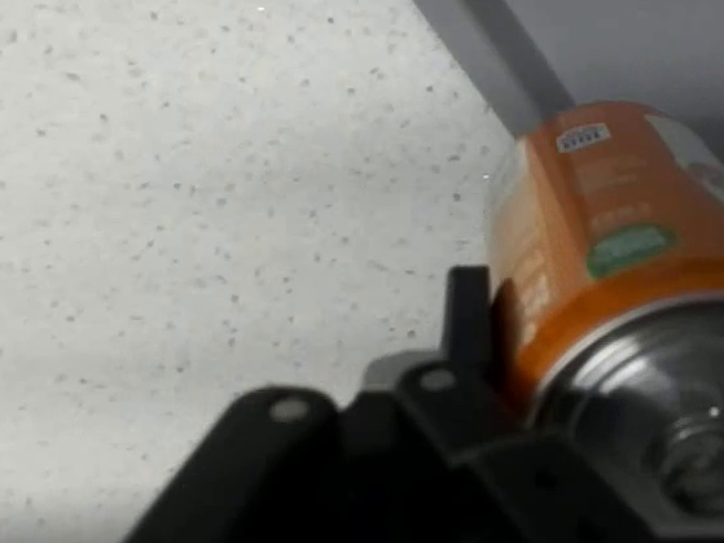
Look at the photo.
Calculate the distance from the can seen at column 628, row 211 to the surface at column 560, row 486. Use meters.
Straight line: 0.07 meters.
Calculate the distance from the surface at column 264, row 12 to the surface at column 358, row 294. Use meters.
Straight line: 0.10 meters.
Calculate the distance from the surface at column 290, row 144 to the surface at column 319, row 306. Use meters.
Straight line: 0.06 meters.
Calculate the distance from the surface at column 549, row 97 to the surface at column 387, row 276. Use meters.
Straight line: 0.09 meters.
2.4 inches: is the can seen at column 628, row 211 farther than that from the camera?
yes
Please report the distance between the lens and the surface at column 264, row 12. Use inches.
Around 11 inches.
